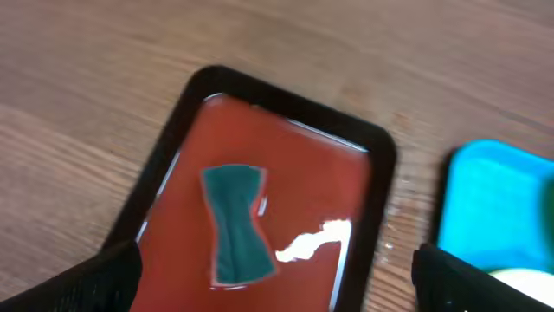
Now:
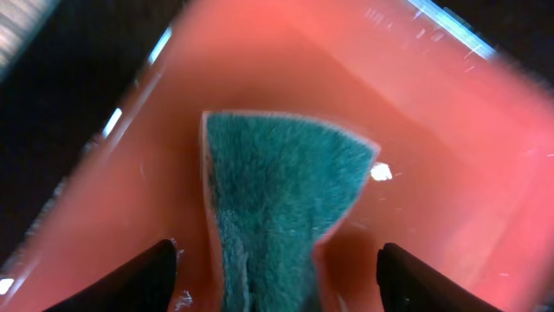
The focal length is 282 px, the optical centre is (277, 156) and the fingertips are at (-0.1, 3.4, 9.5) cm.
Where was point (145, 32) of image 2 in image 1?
[168, 159]
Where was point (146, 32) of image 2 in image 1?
[168, 159]
